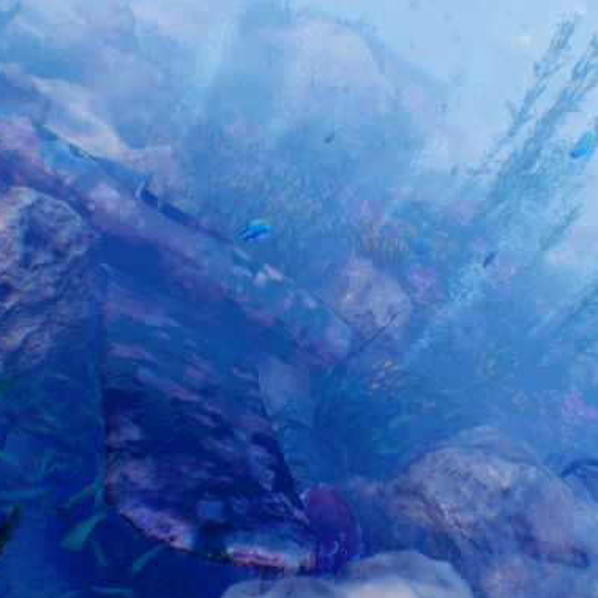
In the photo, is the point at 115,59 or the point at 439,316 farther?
the point at 115,59

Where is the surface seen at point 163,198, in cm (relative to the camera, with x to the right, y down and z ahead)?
(-230, -169, 874)

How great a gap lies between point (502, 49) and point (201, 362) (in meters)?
44.4

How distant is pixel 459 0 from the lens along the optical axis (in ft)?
142

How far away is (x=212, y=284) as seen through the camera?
8960mm

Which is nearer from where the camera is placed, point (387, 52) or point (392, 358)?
point (392, 358)

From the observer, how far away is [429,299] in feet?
42.1

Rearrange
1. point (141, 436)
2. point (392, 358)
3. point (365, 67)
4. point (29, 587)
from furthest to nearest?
1. point (365, 67)
2. point (392, 358)
3. point (29, 587)
4. point (141, 436)

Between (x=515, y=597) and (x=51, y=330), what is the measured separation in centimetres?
717

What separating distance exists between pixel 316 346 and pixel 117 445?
18.1 ft

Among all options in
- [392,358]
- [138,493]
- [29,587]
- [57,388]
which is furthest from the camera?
[392,358]

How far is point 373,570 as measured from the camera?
5335 millimetres

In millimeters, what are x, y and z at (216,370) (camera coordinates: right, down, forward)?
(-1224, 1083, 7556)

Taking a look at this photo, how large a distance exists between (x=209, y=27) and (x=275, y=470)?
68.0ft

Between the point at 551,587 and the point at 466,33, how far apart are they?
45.4m

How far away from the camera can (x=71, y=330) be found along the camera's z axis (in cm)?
716

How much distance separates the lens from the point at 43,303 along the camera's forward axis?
6.71 metres

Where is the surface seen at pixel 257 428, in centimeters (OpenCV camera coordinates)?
(-50, 160, 614)

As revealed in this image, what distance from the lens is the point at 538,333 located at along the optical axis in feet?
50.0

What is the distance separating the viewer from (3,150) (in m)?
8.09

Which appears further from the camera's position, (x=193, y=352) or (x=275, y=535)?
(x=193, y=352)

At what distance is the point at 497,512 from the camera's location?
6.82 meters

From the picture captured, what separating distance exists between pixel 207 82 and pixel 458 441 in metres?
16.0
